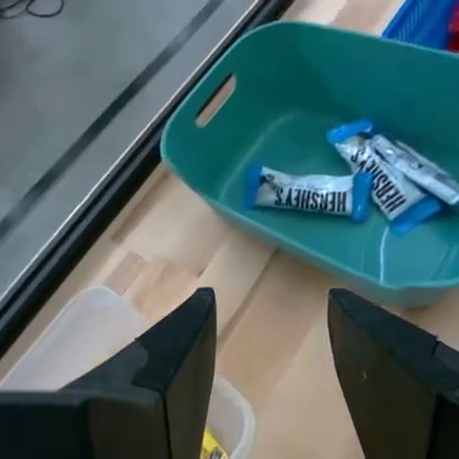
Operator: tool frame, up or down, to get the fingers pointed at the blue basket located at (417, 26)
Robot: up
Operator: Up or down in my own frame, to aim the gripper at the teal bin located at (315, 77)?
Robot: up
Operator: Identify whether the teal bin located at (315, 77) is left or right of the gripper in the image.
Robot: right
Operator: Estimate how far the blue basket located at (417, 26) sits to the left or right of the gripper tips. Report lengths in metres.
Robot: right 0.14
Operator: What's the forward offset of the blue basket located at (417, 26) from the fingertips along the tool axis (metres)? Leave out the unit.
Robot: 0.27
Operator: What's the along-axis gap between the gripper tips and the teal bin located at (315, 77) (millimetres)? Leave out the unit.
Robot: 237
